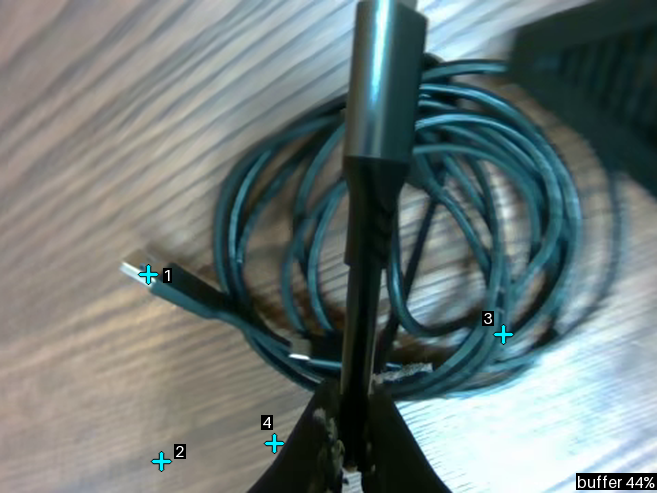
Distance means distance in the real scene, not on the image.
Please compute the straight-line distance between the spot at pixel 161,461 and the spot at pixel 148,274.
0.096 m
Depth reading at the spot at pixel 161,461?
0.217 m
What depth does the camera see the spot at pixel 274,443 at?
0.211 m
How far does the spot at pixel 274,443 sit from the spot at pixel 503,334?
0.117 m
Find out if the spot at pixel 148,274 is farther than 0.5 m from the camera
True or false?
false
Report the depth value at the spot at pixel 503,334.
0.179 m
